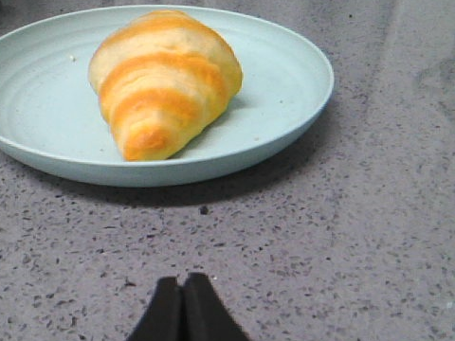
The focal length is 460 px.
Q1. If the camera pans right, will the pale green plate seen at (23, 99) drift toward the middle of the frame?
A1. No.

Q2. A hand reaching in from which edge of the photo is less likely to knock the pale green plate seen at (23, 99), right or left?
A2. Right.

